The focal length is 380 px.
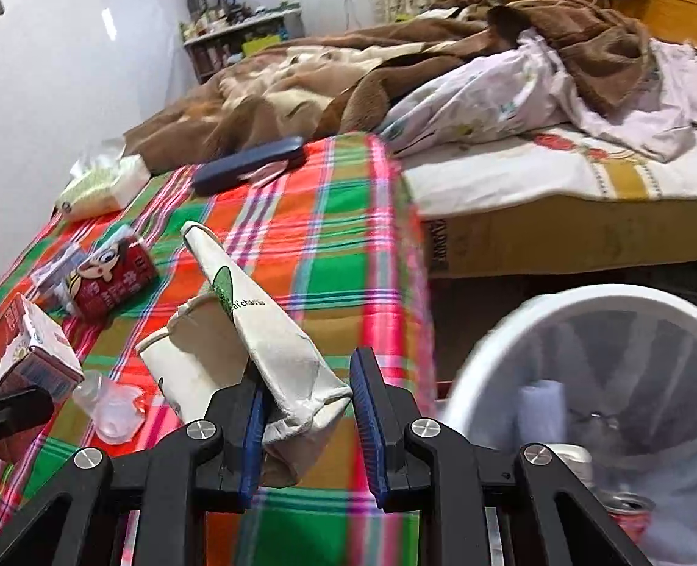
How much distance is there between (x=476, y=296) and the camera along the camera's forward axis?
731mm

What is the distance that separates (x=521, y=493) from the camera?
0.063 metres

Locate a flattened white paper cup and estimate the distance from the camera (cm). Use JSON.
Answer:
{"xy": [267, 325], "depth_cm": 10.3}

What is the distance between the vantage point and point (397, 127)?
1.907ft

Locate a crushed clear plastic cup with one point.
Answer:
(114, 404)

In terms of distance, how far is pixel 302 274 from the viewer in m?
0.288

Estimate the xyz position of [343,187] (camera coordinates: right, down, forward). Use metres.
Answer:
(-0.004, -0.098, 0.376)

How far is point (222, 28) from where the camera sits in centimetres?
187.4

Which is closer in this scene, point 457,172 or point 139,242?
point 139,242

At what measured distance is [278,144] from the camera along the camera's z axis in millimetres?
433

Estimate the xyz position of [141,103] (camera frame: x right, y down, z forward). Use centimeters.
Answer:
(-107.5, -94.8, 159.2)

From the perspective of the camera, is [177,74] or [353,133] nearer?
[353,133]

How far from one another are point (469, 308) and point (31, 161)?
153.5cm

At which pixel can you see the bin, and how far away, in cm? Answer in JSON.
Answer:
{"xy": [493, 350], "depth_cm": 20.1}

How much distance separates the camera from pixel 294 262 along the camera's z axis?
30.2 cm

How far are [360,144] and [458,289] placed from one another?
0.402 m

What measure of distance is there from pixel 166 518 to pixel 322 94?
2.775 ft

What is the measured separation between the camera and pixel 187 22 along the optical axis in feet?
6.204

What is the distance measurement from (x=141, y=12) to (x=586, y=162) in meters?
2.248

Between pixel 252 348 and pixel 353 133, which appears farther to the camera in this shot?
pixel 353 133
